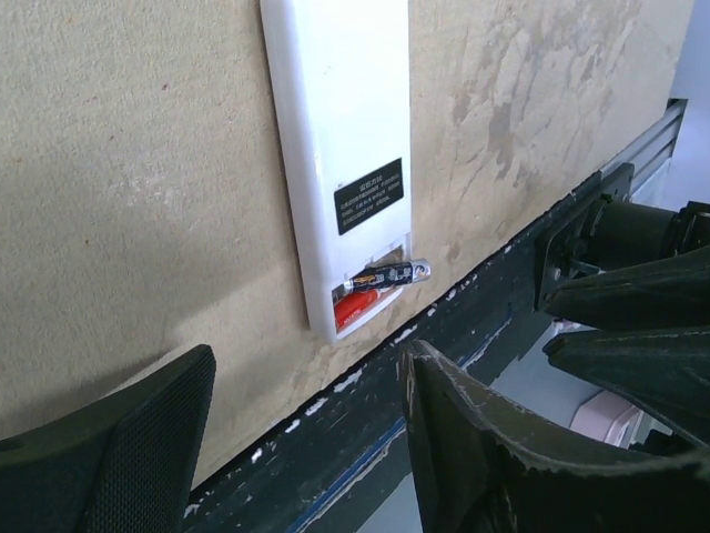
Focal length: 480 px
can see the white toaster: nope
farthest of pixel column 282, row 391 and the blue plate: not in the image
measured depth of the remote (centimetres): 15.5
